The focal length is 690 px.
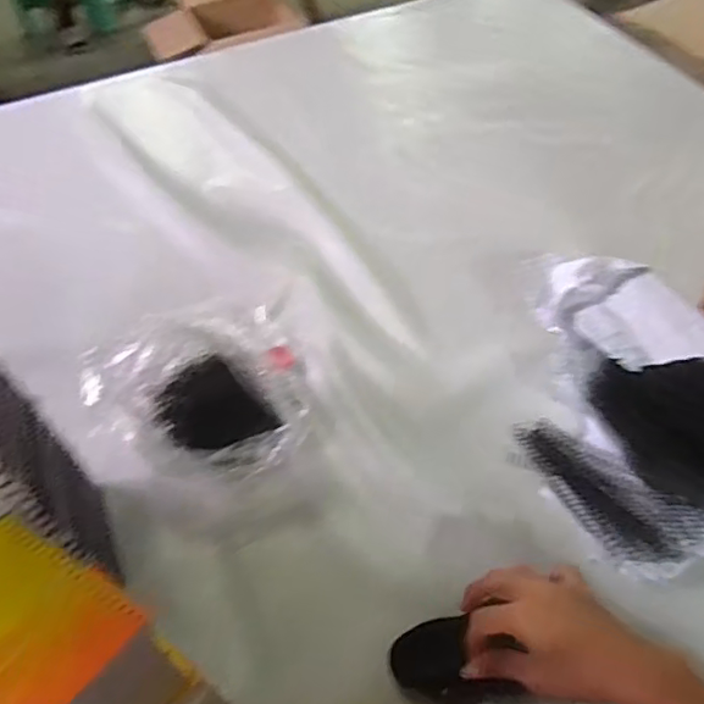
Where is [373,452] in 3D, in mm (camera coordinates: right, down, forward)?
(20, 91, 616)

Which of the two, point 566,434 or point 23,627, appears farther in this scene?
point 566,434

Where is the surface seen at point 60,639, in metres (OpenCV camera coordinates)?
(-0.152, 0.152, 0.366)

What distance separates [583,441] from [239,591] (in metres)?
0.315

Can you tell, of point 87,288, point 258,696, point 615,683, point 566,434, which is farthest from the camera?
point 87,288

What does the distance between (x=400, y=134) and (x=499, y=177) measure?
0.628ft

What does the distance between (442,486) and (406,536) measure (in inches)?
2.26

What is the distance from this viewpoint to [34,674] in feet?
1.172

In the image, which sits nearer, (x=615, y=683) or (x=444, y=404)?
(x=615, y=683)

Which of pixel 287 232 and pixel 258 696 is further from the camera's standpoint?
pixel 287 232

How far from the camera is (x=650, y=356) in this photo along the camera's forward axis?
51.8cm

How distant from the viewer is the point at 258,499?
59.8 centimetres

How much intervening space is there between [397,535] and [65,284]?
49.8cm

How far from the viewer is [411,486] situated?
587mm

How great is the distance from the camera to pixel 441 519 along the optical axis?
1.837 feet

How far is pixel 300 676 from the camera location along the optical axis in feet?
1.583

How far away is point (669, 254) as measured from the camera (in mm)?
824

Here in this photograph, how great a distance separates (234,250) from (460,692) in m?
0.599

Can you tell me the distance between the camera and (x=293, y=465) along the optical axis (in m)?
0.615

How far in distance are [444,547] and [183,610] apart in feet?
0.689

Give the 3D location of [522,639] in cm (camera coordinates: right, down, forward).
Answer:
(10.4, 17.6, 39.2)

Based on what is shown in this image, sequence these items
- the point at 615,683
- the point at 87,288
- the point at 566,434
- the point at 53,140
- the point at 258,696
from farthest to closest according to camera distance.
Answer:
the point at 53,140 > the point at 87,288 > the point at 566,434 > the point at 258,696 > the point at 615,683

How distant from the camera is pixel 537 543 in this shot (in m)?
0.530
